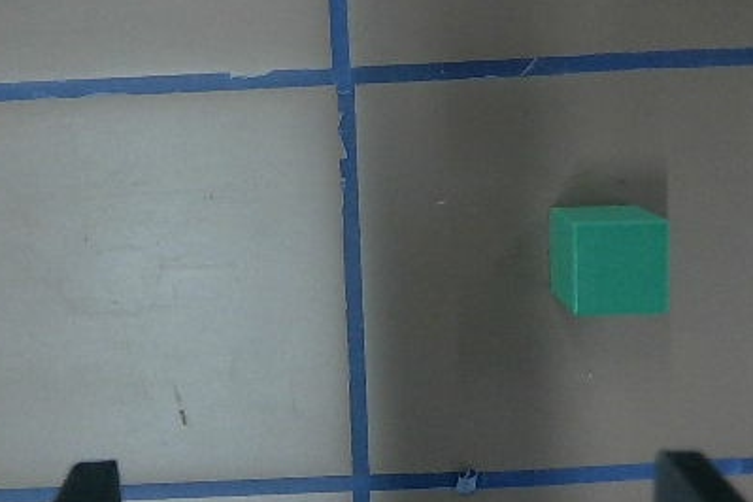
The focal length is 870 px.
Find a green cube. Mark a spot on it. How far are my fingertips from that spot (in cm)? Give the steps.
Where the fingertips would meet: at (380, 475), depth ≈ 16.0 cm
Green cube: at (606, 248), depth ≈ 44.6 cm
Ahead = object depth - fingertip depth = 44.6 - 16.0 = 28.6 cm
Right of the fingertips ≈ 13.7 cm
Down from the fingertips ≈ -1.4 cm
Straight-line distance = √(ahead² + right² + down²) = √(28.6² + 13.7² + (-1.4)²) = 31.7 cm
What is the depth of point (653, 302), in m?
0.449
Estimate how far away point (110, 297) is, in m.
0.503
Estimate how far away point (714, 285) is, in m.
0.498
